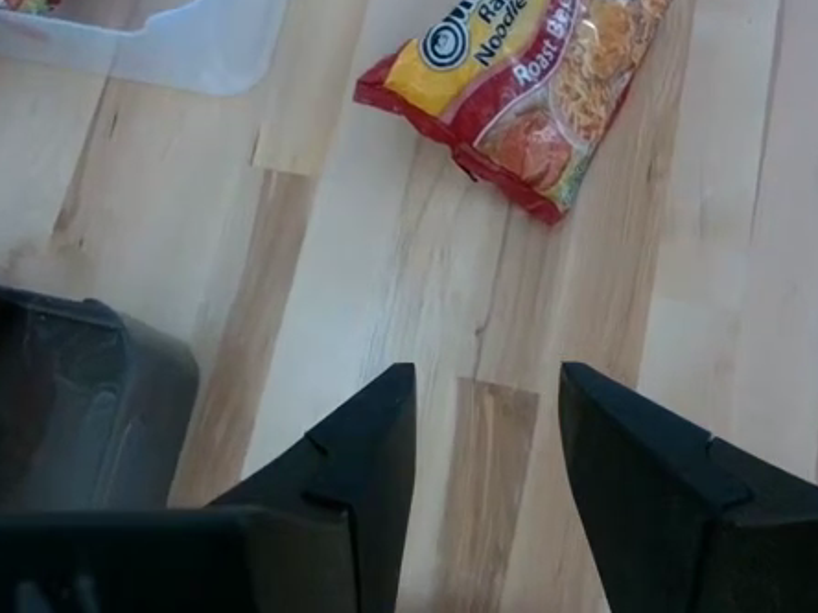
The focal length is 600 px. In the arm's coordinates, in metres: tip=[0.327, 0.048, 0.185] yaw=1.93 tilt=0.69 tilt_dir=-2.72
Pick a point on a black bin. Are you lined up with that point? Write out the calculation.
Black bin: at (2, 409)
Where the gripper would land, going straight down: (476, 456)
Gap right in the picture: about -0.232 m
Gap up in the picture: about 0.023 m
Picture right, in the arm's axes = (cos(yaw), sin(yaw)) = (cos(1.93), sin(1.93)) = (-0.352, 0.936)
Picture up, in the arm's axes = (-sin(yaw), cos(yaw)) = (-0.936, -0.352)
Move = gap right * picture right + gap up * picture up = -0.232 * (-0.352, 0.936) + 0.023 * (-0.936, -0.352) = (0.060, -0.225) m
Goal = tip + move = (0.327, 0.048) + (0.060, -0.225) = (0.387, -0.177) m
Distance to move = sqrt(0.060^2 + (-0.225)^2) = 0.233 m
Lined up (within 0.02 m)? 0.233 >= 0.02, so no
